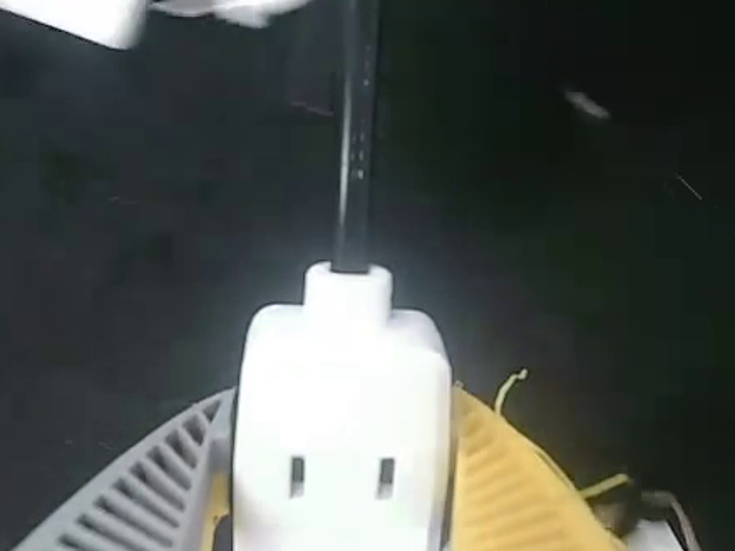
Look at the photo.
What's the camera depth reading for the white outlet socket @ <340, 483> in inches? -> 4.6 inches.
So is pixel <611, 407> further from the camera than 20 inches, would you say? (yes/no) -> No.
Need the camera-distance difference: pixel <133, 270> minus pixel <568, 508>. Use inches. -> 4.6 inches.
please estimate depth for pixel <704, 389>
Use inches. -> 9.4 inches.
Compute the depth of pixel <153, 82> in camera coordinates. Use inches. -> 7.7 inches.
In terms of distance from the camera, does pixel <523, 268> exceed pixel <37, 20>? (yes/no) -> Yes.
How far from pixel <523, 268> is the white outlet socket @ <340, 483> in inches? -> 4.7 inches.
how far pixel <153, 82> from pixel <568, 508>
Use inches. -> 5.9 inches.
